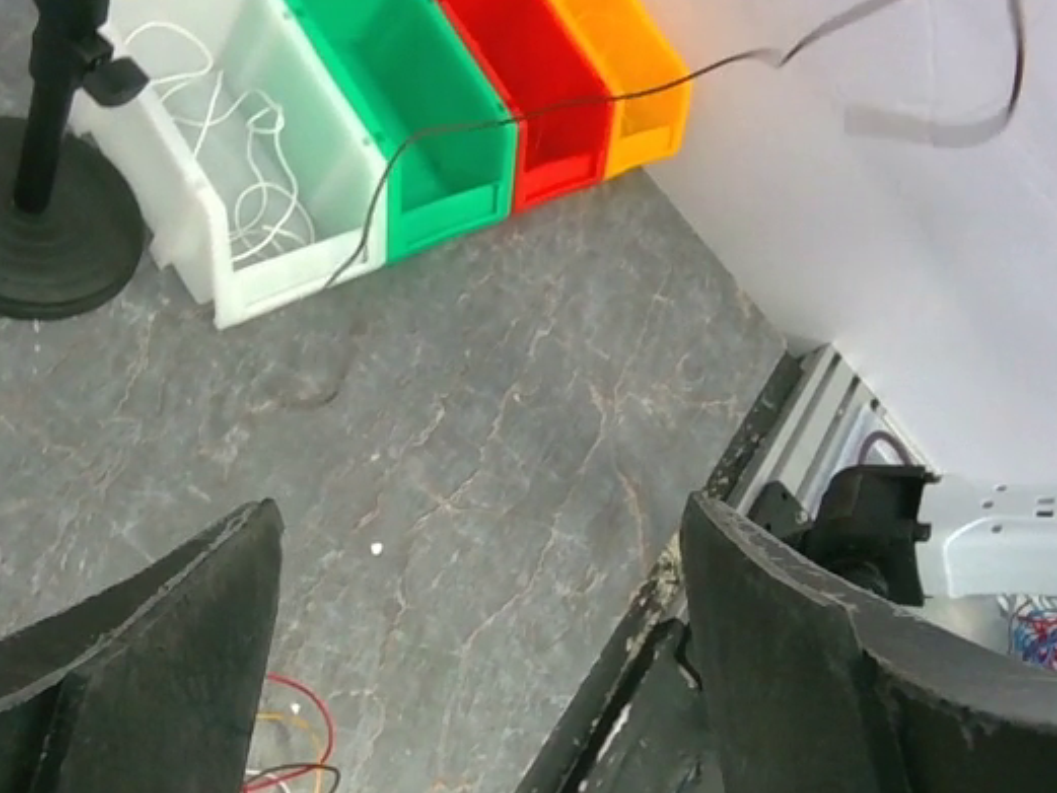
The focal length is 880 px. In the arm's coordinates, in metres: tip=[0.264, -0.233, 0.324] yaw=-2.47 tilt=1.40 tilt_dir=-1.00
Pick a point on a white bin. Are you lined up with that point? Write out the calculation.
White bin: at (254, 274)
Where the gripper would land if lowered straight down: (124, 746)
Gap right in the picture ~ 0.013 m
Gap up in the picture ~ 0.232 m
Picture right, in the arm's axes = (cos(yaw), sin(yaw)) = (cos(-2.47), sin(-2.47)) = (-0.783, -0.622)
Picture up, in the arm's axes = (-sin(yaw), cos(yaw)) = (0.622, -0.783)
Move = gap right * picture right + gap up * picture up = 0.013 * (-0.783, -0.622) + 0.232 * (0.622, -0.783) = (0.134, -0.190) m
Goal = tip + move = (0.264, -0.233) + (0.134, -0.190) = (0.398, -0.423) m
Distance to move = sqrt(0.134**2 + (-0.190)**2) = 0.232 m
Lined up (within 0.02 m)? 0.232 >= 0.02, so no
